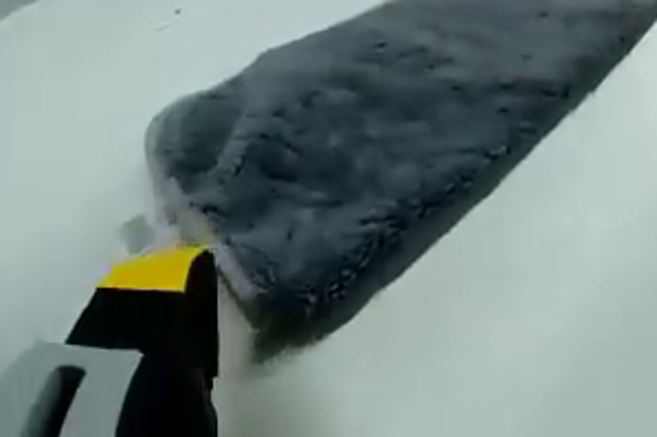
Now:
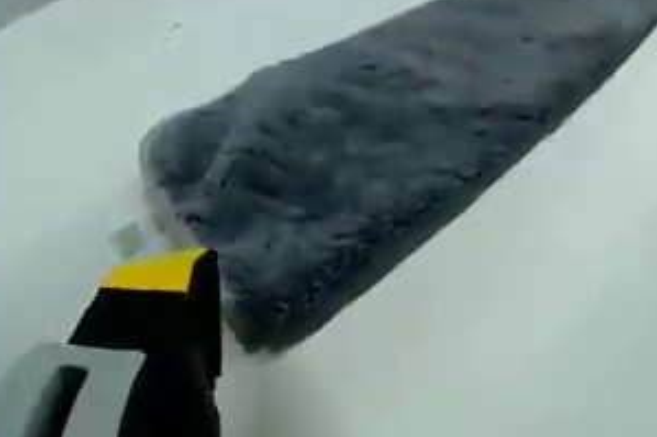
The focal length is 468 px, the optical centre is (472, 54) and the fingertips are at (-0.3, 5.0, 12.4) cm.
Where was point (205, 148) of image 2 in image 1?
[216, 134]
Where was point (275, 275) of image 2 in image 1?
[299, 265]
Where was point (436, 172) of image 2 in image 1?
[461, 151]
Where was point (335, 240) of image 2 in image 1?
[361, 226]
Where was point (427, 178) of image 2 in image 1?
[453, 158]
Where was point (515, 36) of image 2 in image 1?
[531, 11]
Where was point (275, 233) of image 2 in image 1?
[296, 221]
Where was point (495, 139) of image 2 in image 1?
[519, 115]
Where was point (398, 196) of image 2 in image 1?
[425, 178]
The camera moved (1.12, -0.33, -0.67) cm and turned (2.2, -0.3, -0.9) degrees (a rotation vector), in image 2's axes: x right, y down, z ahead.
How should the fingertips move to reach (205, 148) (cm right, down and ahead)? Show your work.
Match in image 1: (216, 134)
Lens distortion: too large to triangulate
Depth ≈ 19.8 cm
Right of the camera ≈ -13.0 cm
Down from the camera ≈ 4.6 cm
From the fingertips = (right, down, depth) − fingertips = (-13.0, 4.6, 19.8) − (-0.3, 5.0, 12.4) = (-12.7, -0.4, 7.4) cm
If I closed now, would that point be between the fingertips? no
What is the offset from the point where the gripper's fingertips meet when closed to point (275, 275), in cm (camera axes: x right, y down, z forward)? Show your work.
Match in image 1: (299, 265)
Lens distortion: too large to triangulate
Depth ≈ 13.4 cm
Right of the camera ≈ -6.6 cm
Down from the camera ≈ 7.4 cm
From the fingertips = (right, down, depth) − fingertips = (-6.6, 7.4, 13.4) − (-0.3, 5.0, 12.4) = (-6.3, 2.4, 1.0) cm
If I closed now, would that point be between the fingertips? no
